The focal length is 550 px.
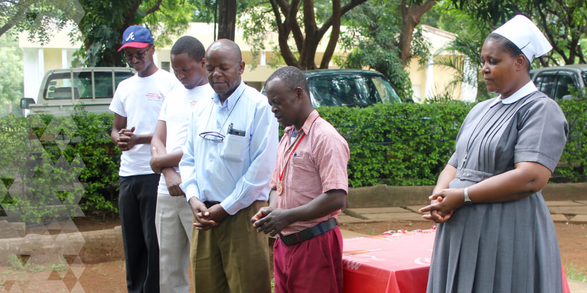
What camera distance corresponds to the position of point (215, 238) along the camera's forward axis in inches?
116

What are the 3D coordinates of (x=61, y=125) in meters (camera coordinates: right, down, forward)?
(-2.68, -0.24, 6.32)

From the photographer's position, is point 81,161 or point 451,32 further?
point 451,32

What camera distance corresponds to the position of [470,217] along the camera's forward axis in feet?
7.58

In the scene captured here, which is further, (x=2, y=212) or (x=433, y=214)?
(x=2, y=212)

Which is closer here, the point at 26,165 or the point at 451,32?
the point at 26,165

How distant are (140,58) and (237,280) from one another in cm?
185

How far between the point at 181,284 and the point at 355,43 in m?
15.6

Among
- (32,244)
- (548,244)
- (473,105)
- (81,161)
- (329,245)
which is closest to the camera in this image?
(548,244)

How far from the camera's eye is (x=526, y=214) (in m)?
2.25

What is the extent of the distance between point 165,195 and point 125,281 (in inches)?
72.2

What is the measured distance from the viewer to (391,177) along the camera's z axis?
7855 millimetres

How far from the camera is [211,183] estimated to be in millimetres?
2934

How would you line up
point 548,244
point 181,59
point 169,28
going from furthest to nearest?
point 169,28 → point 181,59 → point 548,244

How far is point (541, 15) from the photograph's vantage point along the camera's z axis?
13.1m

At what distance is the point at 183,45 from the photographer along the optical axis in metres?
3.40

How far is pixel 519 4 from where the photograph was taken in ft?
40.2

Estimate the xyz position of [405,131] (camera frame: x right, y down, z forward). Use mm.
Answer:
(1581, -206, 7742)

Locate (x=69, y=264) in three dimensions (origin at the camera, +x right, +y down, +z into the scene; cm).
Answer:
(-221, 116, 540)

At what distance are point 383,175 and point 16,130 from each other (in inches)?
191

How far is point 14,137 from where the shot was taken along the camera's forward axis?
19.6ft

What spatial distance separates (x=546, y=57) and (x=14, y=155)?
1430 centimetres

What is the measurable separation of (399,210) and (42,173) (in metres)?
4.51
